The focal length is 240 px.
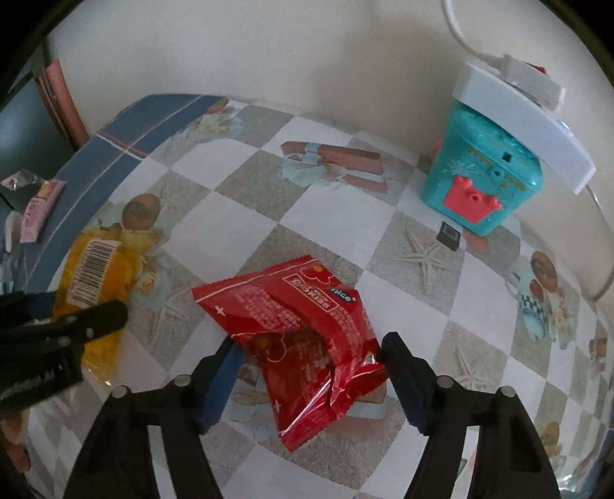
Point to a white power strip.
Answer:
(526,114)

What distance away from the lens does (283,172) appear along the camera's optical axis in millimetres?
179

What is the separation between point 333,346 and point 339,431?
0.199ft

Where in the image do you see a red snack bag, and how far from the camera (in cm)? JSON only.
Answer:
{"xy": [307, 329], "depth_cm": 9.3}

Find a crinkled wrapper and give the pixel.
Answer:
(19, 180)

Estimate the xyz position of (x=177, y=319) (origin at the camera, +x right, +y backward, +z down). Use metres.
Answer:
(-0.082, -0.126, 0.030)

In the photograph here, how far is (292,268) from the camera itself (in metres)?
0.12

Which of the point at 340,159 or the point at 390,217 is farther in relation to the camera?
the point at 340,159

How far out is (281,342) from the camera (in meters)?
0.10

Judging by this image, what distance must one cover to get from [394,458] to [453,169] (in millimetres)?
183

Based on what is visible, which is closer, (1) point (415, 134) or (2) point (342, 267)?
(2) point (342, 267)

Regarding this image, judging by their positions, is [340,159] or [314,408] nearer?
[314,408]

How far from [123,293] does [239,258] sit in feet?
0.29

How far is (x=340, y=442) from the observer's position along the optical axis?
10.1cm

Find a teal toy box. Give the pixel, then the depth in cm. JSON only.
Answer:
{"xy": [483, 172], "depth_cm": 11.1}

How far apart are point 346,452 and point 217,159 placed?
0.785 feet

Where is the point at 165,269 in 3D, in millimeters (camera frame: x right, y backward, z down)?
(-99, -139, -1)

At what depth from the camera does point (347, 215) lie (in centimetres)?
16.2

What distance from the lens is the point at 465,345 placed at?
0.12m

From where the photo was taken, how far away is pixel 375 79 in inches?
6.19

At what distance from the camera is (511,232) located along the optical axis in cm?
16.7
